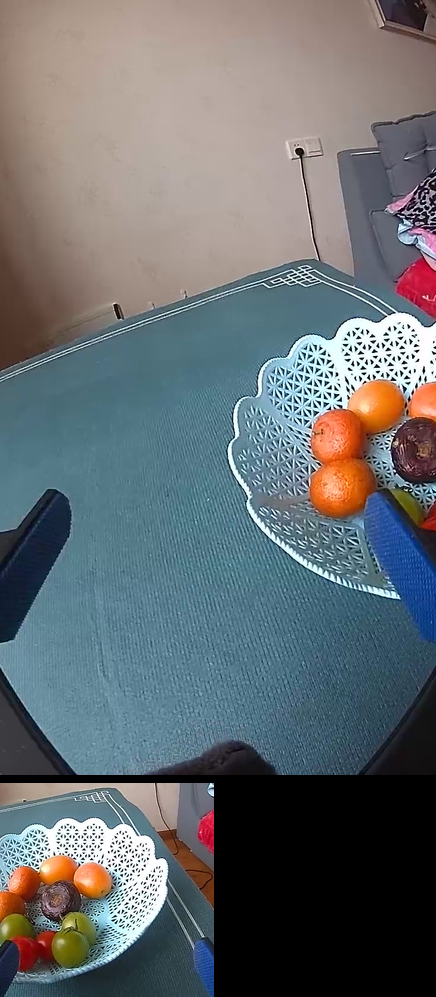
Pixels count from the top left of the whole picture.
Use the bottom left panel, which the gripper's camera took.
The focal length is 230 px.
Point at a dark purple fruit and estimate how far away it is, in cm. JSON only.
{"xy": [59, 900], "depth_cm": 21.2}
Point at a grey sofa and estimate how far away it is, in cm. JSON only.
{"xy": [194, 787], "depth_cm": 144.3}
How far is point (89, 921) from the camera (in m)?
0.191
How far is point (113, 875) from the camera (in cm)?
25.5
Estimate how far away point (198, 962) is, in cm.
10.2
